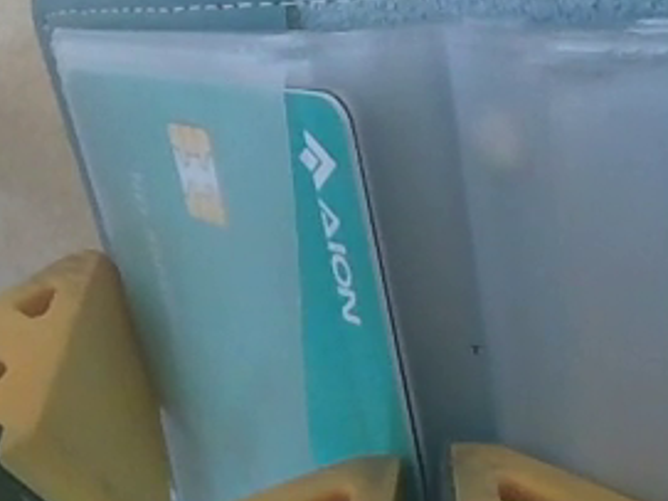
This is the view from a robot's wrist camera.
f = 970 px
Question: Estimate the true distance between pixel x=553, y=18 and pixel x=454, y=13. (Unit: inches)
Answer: 0.4

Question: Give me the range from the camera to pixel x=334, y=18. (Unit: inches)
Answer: 3.8

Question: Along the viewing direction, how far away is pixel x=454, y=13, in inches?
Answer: 3.4

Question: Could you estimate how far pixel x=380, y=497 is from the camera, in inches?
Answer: 3.3

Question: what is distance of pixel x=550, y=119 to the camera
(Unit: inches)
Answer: 3.2

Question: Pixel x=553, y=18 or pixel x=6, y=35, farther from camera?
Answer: pixel x=6, y=35

